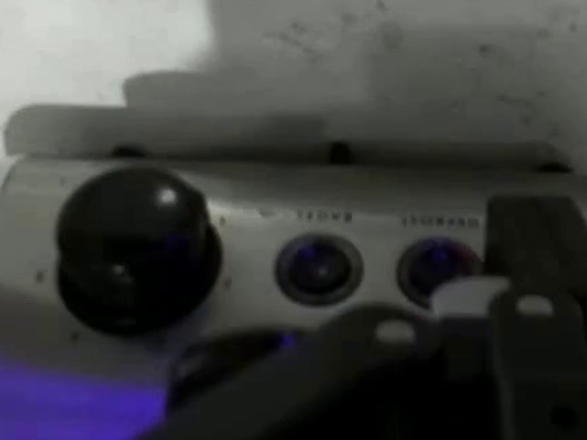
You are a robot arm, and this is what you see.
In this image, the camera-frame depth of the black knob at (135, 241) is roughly 6.8 inches.
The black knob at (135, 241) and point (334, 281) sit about 1.6 inches from each other.
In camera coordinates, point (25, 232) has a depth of 7.8 inches.
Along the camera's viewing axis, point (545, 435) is 3.7 inches out.
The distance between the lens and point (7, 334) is 7.3 inches.
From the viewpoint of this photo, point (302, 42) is 8.1 inches away.
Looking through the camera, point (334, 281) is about 7.6 inches away.
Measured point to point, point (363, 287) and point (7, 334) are 2.6 inches apart.
